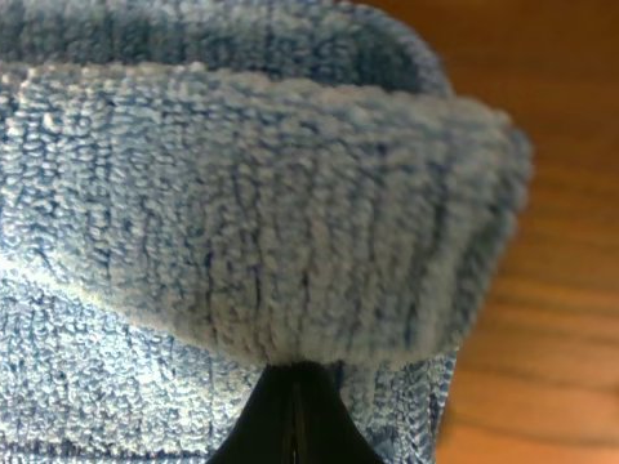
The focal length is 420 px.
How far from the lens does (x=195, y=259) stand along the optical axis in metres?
0.080

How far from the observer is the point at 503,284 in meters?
0.091

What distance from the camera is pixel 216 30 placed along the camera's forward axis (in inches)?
2.89

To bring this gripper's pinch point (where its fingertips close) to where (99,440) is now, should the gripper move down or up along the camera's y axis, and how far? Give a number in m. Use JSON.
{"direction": "down", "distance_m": 0.018}

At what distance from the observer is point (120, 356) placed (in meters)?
0.094

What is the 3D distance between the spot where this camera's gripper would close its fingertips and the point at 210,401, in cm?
1.9

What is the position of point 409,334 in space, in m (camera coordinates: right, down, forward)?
(0.020, 0.020, 0.085)

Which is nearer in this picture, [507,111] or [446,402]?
[507,111]

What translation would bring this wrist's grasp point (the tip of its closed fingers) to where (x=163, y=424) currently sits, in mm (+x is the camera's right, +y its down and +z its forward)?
(-30, 12, 5)

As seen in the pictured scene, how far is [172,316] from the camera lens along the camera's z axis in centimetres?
8.4

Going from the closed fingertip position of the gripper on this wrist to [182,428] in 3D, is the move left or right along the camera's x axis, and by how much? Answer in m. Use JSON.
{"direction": "left", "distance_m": 0.026}

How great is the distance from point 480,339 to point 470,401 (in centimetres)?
1.7

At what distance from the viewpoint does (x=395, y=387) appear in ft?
0.312

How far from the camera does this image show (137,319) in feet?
0.282

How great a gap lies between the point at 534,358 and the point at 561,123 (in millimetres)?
52

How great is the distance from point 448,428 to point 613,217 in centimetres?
6.0

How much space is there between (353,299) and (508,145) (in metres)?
0.040

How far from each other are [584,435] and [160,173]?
0.377 ft

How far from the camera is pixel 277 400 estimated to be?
70 mm

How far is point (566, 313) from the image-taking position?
0.093 meters

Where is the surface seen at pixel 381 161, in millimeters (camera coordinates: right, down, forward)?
(12, -12, 74)

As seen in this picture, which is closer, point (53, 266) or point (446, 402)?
point (53, 266)

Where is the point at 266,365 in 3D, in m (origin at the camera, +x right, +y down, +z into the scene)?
(-0.009, 0.028, 0.087)

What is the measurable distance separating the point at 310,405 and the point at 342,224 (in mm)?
31

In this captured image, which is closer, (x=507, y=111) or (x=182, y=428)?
(x=507, y=111)
